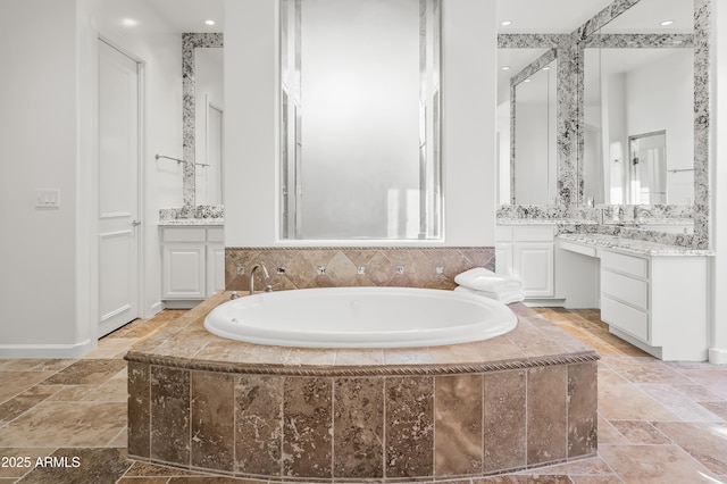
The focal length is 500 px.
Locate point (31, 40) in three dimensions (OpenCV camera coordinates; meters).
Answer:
(-2.06, -1.25, 3.12)

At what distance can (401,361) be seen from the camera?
175 cm

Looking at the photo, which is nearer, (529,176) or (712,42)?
(712,42)

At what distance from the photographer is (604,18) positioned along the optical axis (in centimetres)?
443

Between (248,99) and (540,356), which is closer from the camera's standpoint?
(540,356)

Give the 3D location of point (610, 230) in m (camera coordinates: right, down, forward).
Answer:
(2.17, -0.10, 4.43)

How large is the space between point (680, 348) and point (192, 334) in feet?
9.33

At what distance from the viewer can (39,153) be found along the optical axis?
10.3ft

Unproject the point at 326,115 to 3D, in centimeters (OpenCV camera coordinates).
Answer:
(-22, -77, 307)

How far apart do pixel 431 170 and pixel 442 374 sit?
1616 mm

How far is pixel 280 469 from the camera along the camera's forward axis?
1.72m

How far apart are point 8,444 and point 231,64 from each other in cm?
215

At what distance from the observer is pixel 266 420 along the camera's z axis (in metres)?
1.72

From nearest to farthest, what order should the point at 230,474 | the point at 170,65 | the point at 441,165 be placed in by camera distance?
the point at 230,474 < the point at 441,165 < the point at 170,65

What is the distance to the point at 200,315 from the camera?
2.43 meters

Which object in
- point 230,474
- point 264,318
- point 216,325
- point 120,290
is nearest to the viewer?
point 230,474

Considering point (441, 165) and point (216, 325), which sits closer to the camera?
point (216, 325)

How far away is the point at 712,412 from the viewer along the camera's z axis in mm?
2334

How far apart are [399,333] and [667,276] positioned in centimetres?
207

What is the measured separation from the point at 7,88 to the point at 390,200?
97.4 inches

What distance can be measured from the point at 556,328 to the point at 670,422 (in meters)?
0.68

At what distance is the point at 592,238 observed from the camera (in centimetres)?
419

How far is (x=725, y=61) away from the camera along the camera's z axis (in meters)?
3.01
